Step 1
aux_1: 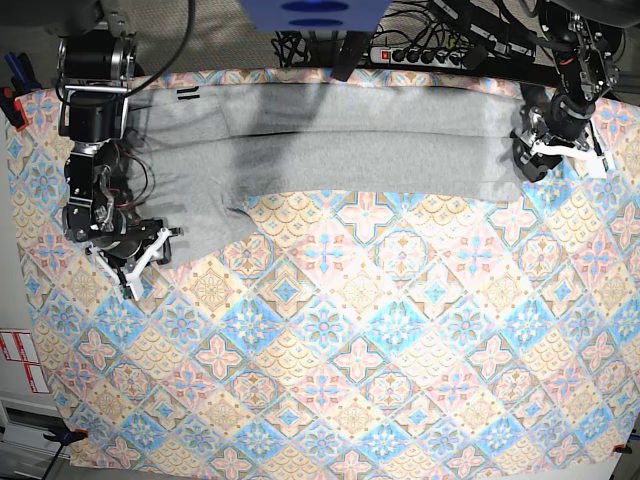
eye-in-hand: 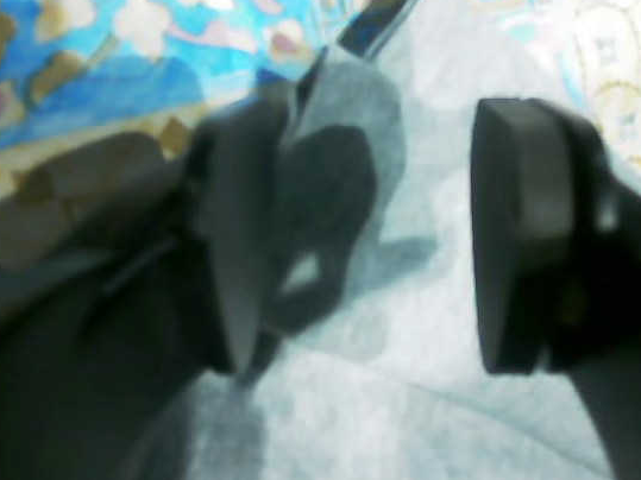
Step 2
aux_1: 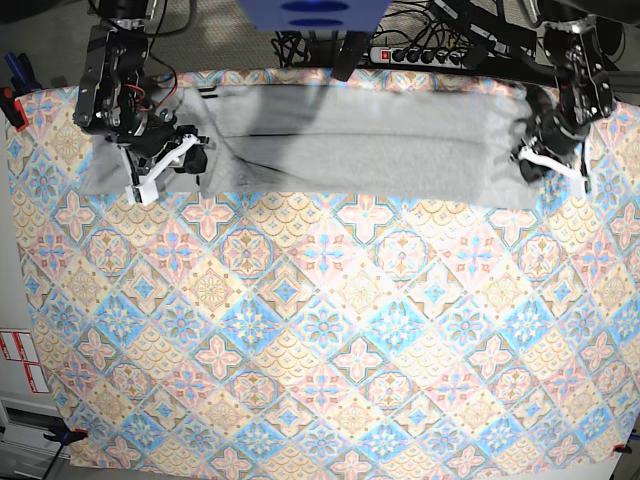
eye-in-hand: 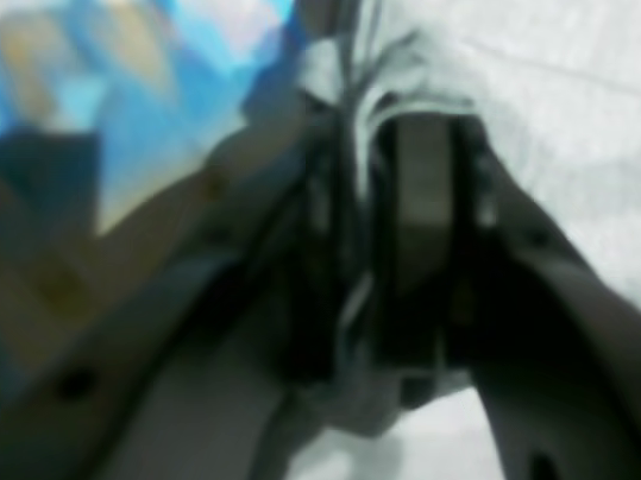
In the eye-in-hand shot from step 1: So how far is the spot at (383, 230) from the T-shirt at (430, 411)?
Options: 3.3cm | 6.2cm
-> 6.2cm
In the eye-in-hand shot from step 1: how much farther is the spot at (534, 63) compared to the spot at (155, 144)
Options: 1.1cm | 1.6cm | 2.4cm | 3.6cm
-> 3.6cm
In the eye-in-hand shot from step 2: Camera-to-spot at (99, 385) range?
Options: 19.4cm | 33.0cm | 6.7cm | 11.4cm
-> 6.7cm
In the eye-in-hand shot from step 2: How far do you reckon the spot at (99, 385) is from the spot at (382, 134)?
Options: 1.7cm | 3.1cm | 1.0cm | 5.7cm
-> 5.7cm
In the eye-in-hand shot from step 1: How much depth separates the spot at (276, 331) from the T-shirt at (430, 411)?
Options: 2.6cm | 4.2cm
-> 2.6cm
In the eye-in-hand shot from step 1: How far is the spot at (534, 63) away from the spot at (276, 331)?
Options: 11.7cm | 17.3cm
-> 11.7cm
